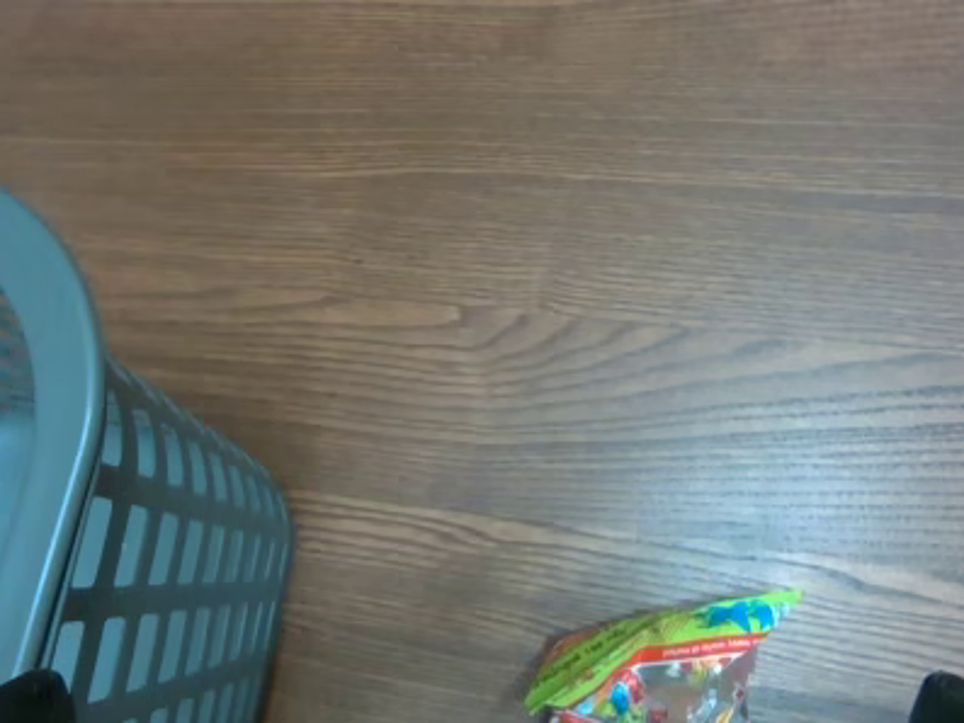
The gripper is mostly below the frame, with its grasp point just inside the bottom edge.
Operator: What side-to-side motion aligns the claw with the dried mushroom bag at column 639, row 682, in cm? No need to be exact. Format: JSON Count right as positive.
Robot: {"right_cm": 8}
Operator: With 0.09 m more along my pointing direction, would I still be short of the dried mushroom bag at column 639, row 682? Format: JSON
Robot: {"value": true}
